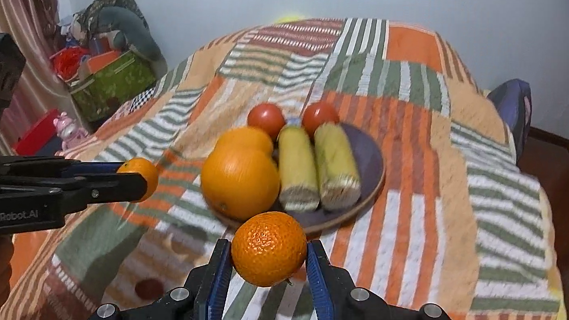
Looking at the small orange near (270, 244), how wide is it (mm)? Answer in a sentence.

The real-world width of the small orange near (270, 244) is close to 35 millimetres.

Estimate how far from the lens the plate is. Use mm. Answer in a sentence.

The scene depth at the plate is 232 millimetres.

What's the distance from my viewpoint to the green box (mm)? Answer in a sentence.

The green box sits 1258 millimetres from the camera.

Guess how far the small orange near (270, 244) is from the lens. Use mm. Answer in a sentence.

The small orange near (270, 244) is at a depth of 104 millimetres.

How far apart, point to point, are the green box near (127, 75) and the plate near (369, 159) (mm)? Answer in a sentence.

The distance of the green box near (127, 75) from the plate near (369, 159) is about 1557 millimetres.

